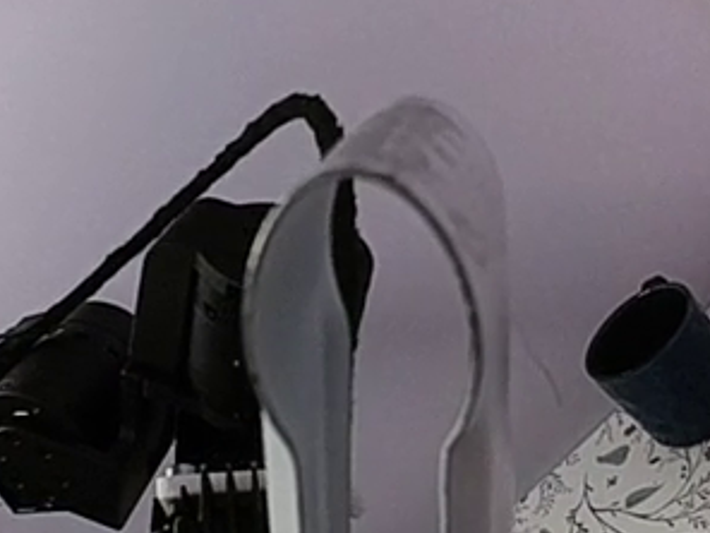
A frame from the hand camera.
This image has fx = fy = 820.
How far away from the viewer does pixel (516, 30) sit?
About 0.640 meters.
Looking at this photo, what's the depth of pixel (25, 435)?
About 0.276 meters.
So how far away from us is pixel (303, 510) in this picture?
About 0.076 meters.
